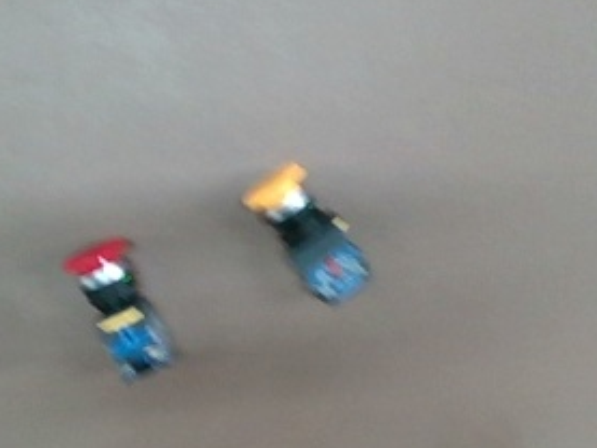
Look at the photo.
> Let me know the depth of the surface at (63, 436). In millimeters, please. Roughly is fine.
507
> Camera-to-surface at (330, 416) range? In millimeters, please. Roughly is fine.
528
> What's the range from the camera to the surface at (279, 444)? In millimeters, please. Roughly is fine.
526
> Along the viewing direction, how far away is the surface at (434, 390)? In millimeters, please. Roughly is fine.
535
